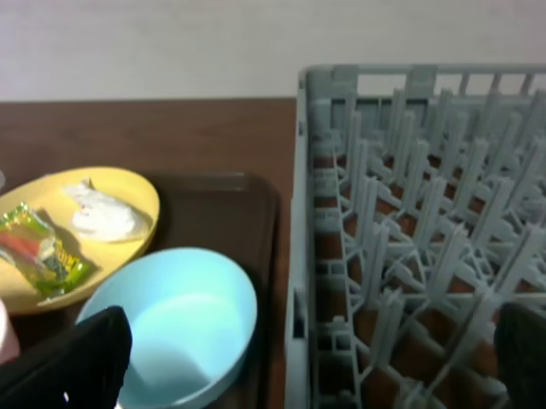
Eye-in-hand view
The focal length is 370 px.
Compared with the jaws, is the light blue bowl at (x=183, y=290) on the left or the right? left
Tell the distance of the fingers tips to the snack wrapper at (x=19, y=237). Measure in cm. roughly 37 centimetres
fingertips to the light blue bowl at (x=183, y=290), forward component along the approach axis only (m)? roughly 0.17 metres
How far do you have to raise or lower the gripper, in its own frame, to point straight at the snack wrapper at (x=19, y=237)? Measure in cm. down: 10 centimetres
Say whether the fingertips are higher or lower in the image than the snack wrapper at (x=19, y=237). lower
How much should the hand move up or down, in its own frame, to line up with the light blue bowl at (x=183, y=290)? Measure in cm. down: 12 centimetres
